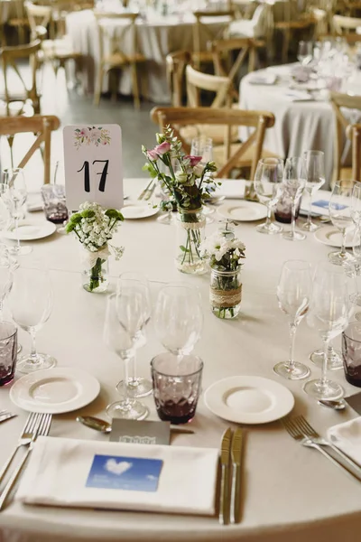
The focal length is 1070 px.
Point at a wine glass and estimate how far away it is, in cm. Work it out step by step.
Pixel: (327, 322)
Opposite edges: (323, 398), (330, 265)
Span in the image = √((330 − 323)² + (398 − 265)²) = 133 px
Real span ≈ 21.7 cm
Depth = focal length × real span / span in the image = 1070 × 21.7 / 133 = 174.6 cm
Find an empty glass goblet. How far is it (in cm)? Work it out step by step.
Pixel: (125, 355)
Opposite edges: (111, 294), (130, 419)
Span in the image = √((130 − 111)² + (419 − 294)²) = 126 px
Real span ≈ 19.5 cm
Depth = focal length × real span / span in the image = 1070 × 19.5 / 126 = 165.6 cm
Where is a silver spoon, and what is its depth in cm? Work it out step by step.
Pixel: (108, 426)
Opposite edges: (77, 421), (193, 432)
Span in the image = √((193 − 77)² + (432 − 421)²) = 117 px
Real span ≈ 18.0 cm
Depth = focal length × real span / span in the image = 1070 × 18.0 / 117 = 164.6 cm
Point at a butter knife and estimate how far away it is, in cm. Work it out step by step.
Pixel: (236, 477)
Opposite edges: (235, 522), (236, 429)
Span in the image = √((236 − 235)² + (522 − 429)²) = 93 px
Real span ≈ 13.3 cm
Depth = focal length × real span / span in the image = 1070 × 13.3 / 93 = 153.0 cm
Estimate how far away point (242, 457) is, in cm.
158.3
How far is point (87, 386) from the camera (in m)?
1.74
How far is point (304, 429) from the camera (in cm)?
164.7
